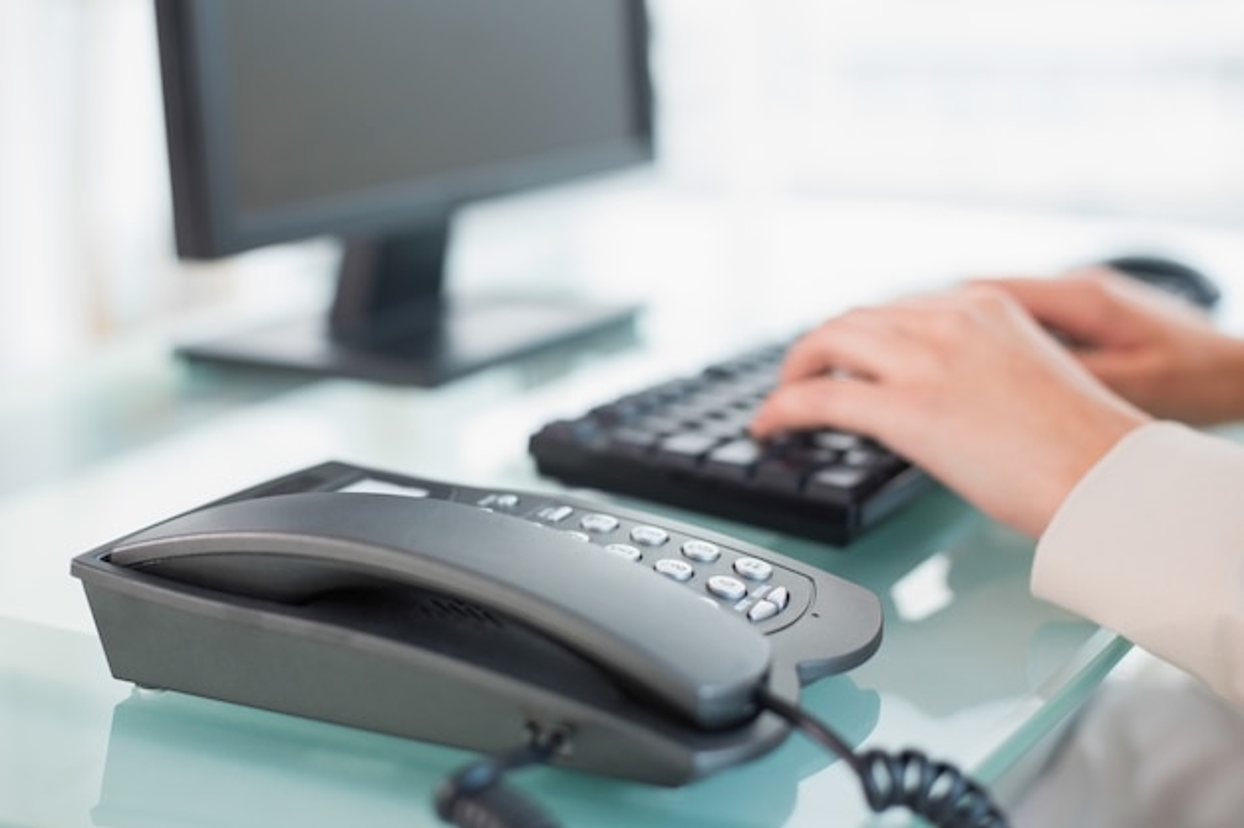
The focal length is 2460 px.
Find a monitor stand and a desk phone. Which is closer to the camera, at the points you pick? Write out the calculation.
Monitor stand: pixel (420, 320), depth ≈ 110.1 cm
Desk phone: pixel (477, 618), depth ≈ 66.4 cm
Depths: 66.4 < 110.1
Closer to the camera: desk phone
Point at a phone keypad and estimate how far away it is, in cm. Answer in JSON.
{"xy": [686, 562], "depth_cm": 70.6}
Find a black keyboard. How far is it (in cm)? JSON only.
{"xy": [728, 459], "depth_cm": 82.3}
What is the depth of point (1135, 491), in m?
0.77
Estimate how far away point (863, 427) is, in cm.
83.8
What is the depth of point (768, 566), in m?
0.71
